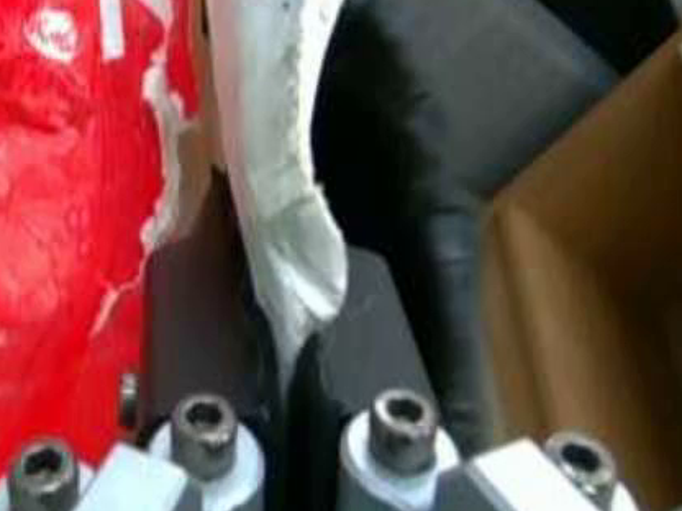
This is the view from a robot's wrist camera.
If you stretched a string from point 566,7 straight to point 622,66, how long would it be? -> 11.2cm
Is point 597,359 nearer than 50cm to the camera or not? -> no
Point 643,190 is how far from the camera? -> 97.6cm
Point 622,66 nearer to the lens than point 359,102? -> no
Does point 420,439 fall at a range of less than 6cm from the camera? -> no
